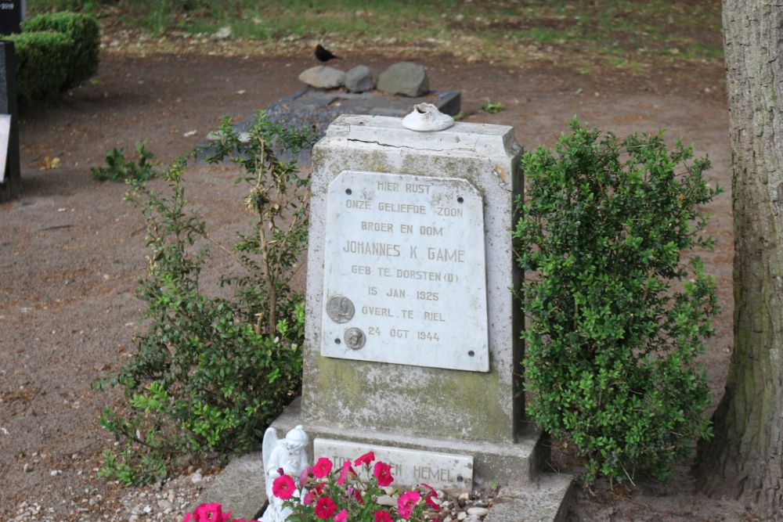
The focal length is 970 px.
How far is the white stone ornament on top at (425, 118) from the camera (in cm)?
352.3
